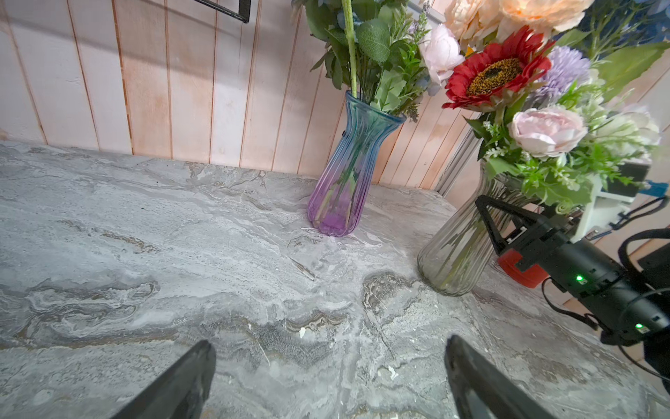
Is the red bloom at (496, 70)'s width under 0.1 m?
Yes
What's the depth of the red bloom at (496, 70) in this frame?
~0.235 m
